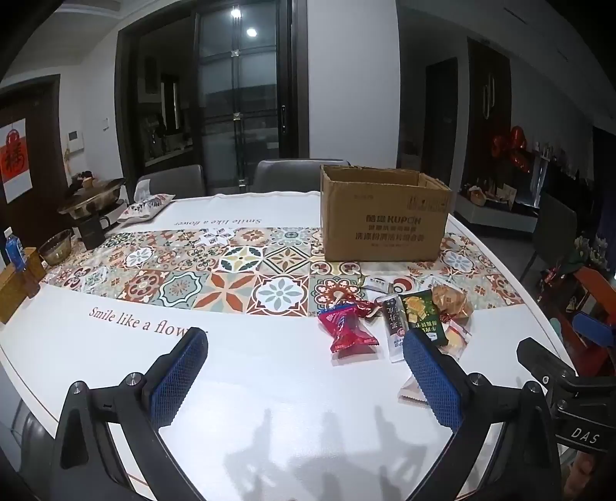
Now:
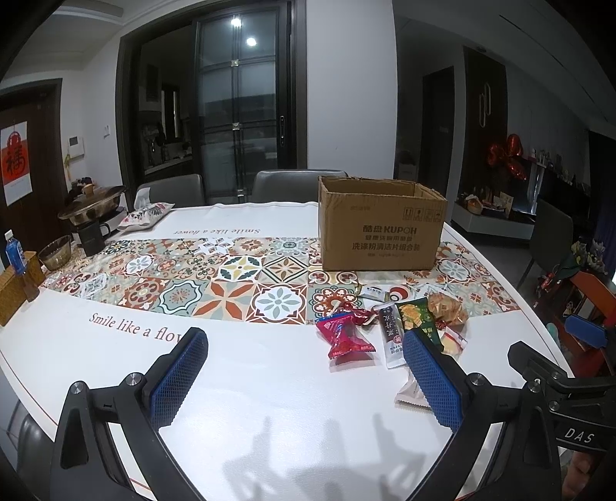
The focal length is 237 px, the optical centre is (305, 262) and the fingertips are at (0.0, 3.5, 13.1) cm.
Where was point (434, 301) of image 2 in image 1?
[439, 294]
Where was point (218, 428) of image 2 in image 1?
[219, 422]
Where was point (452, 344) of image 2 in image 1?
[456, 338]
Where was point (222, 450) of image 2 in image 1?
[222, 443]
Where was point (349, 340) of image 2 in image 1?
[352, 333]
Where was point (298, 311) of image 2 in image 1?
[300, 303]
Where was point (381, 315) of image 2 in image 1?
[384, 307]
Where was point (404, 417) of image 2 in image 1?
[405, 410]
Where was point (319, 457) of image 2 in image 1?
[319, 450]
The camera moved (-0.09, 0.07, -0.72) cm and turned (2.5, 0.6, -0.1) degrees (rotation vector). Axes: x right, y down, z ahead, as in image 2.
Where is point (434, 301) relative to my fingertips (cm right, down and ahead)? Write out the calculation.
Same point in image 1: (439, 294)
Lens distortion: too large to triangulate
Depth ≈ 30.8 cm
Right of the camera ≈ 19.0 cm
Down from the camera ≈ 5.8 cm
Offset = (right, down, depth) - fingertips = (19.0, 5.8, 30.8) - (0.0, 3.5, 13.1) = (19.0, 2.3, 17.7) cm
Between the fingers? no
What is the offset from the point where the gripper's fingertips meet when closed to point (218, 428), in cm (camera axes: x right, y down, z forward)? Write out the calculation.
Same point in image 1: (219, 422)
Lens distortion: too large to triangulate
Depth ≈ 19.3 cm
Right of the camera ≈ -9.1 cm
Down from the camera ≈ 17.5 cm
Offset = (right, down, depth) - fingertips = (-9.1, 17.5, 19.3) - (0.0, 3.5, 13.1) = (-9.1, 14.0, 6.2) cm
Between the fingers? no
